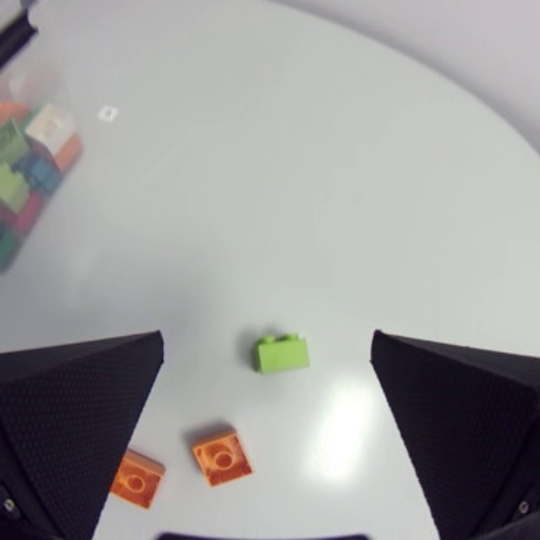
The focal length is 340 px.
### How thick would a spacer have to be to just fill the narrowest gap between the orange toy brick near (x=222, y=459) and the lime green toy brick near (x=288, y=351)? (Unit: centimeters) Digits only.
4

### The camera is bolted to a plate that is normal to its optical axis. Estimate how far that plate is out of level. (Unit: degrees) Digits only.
17

